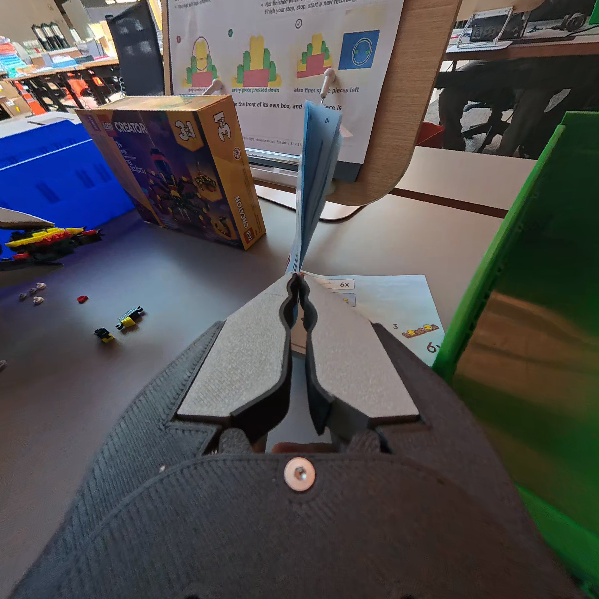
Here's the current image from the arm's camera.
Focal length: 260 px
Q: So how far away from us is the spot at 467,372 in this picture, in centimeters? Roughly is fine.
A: 18 centimeters
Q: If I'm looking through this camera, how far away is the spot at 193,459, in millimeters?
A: 55 millimeters
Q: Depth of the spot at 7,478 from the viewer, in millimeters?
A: 168 millimeters
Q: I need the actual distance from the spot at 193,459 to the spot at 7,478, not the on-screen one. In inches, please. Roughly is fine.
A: 9 inches
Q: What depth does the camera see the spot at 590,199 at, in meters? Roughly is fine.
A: 0.22 meters
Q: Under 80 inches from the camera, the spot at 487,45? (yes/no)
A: yes
